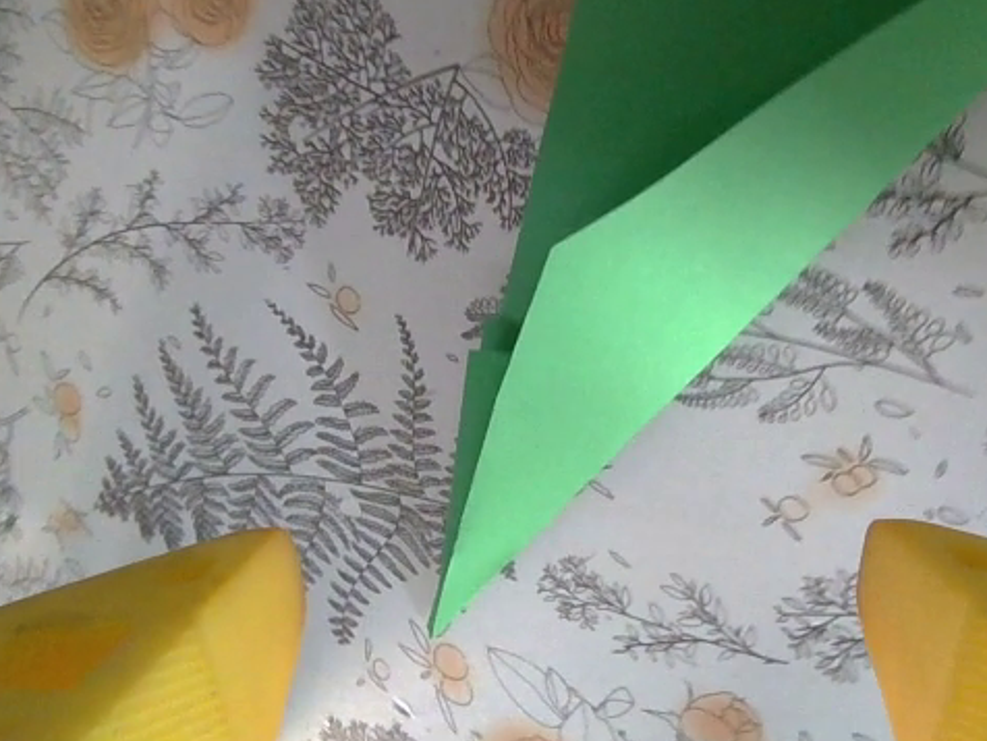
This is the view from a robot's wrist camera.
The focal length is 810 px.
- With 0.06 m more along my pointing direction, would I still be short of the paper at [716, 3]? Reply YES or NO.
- YES
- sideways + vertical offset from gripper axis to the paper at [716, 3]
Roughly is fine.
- 1 in right, 2 in up
